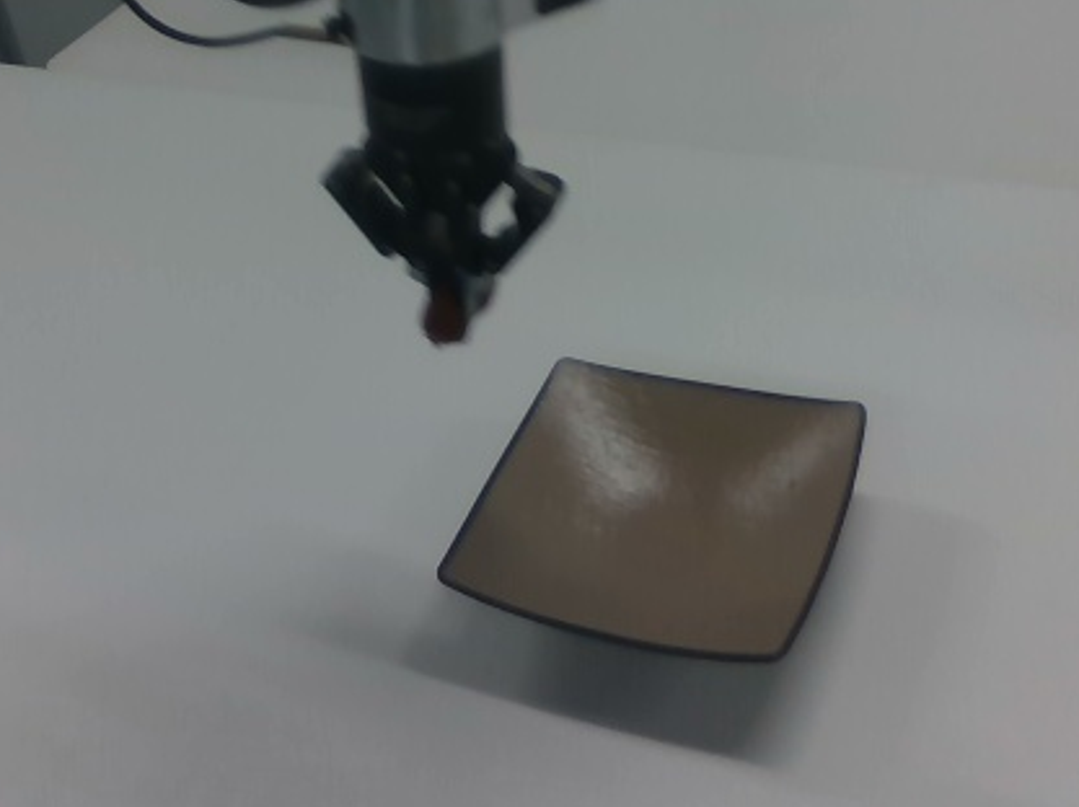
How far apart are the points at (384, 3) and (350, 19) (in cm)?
2.7
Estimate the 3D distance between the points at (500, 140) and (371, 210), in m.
0.091
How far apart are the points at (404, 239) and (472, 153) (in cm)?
7.7
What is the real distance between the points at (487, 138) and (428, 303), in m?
0.123
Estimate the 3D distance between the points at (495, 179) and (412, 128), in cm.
5.9
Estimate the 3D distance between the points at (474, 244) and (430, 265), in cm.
3.3
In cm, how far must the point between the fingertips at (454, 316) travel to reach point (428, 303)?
2.1
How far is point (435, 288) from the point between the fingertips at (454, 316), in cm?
2.7
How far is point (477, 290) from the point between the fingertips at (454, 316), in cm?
3.2
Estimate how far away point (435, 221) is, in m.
0.853
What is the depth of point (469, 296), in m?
0.855
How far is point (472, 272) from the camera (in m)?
0.838
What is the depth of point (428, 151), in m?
0.774
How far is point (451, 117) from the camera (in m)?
0.764
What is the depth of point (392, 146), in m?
0.780
